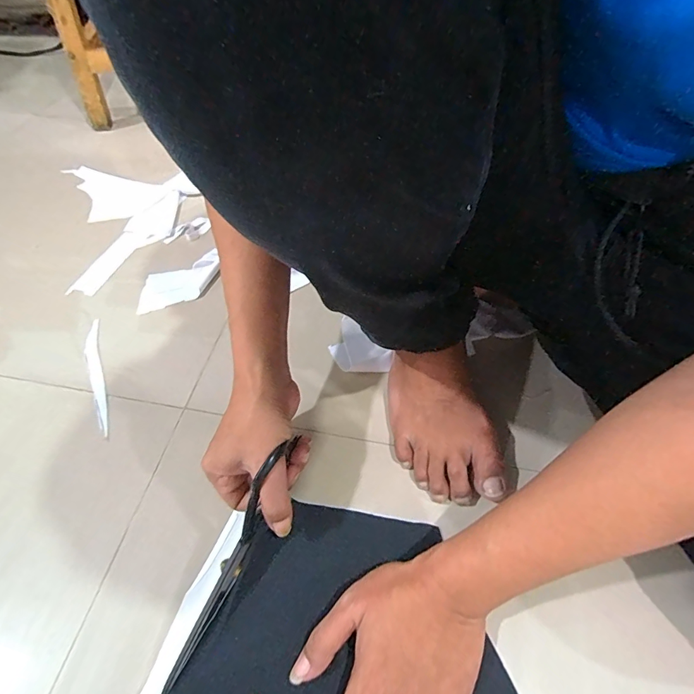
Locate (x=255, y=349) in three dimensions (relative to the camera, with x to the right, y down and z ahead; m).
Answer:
(-0.079, 0.002, 0.360)

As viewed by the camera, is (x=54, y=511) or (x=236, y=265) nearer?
(x=236, y=265)

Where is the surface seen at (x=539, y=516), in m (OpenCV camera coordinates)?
(0.127, 0.112, 0.276)

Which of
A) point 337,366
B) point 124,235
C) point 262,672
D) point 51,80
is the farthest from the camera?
point 51,80

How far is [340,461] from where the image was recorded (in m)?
0.431

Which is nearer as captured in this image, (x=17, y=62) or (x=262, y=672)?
(x=262, y=672)

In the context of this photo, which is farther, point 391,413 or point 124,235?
point 124,235

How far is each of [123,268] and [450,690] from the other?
62.0 centimetres

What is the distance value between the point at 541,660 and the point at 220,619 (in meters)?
0.263

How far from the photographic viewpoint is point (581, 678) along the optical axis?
1.088 ft

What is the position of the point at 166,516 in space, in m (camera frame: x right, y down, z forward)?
(-0.173, 0.162, 0.399)

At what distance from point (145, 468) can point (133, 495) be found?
27 mm

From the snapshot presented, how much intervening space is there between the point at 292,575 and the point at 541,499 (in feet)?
0.739

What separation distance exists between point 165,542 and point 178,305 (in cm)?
30.1

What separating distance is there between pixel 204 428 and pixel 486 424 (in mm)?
297

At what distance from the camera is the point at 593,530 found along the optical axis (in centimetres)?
25.7

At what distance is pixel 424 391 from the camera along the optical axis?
0.421 m

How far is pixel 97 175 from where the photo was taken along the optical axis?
736 millimetres

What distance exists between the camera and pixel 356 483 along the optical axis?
16.48 inches

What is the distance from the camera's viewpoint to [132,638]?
0.338 meters

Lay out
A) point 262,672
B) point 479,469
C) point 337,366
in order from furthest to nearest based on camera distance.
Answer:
point 337,366, point 479,469, point 262,672

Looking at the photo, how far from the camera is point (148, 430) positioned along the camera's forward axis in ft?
1.469

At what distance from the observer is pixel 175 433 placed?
44.9 cm
